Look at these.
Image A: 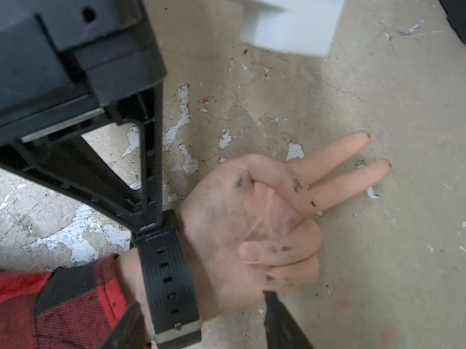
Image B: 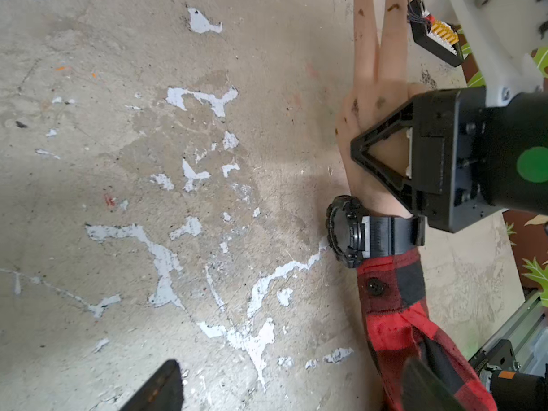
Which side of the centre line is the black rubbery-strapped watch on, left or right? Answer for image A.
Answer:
left
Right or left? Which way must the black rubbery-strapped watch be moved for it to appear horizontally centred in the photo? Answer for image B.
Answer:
left
